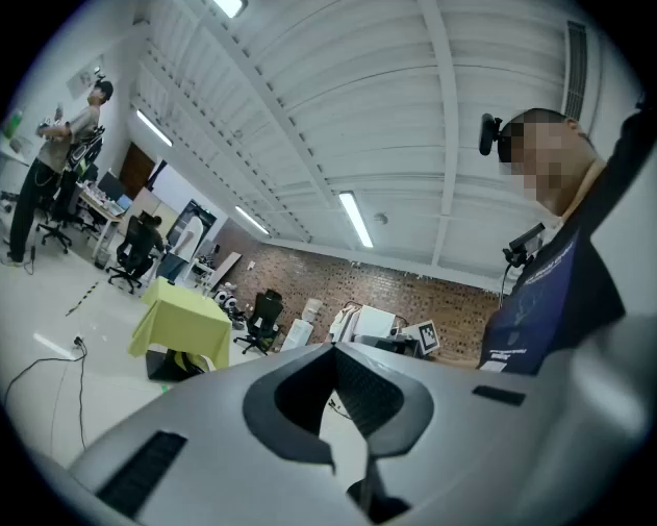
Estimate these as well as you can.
- estimated depth of point (376, 328) (m): 2.24
- straight-line distance point (354, 243) to point (376, 328) (m): 1.91
- point (354, 243) depth from viewpoint (m): 3.48
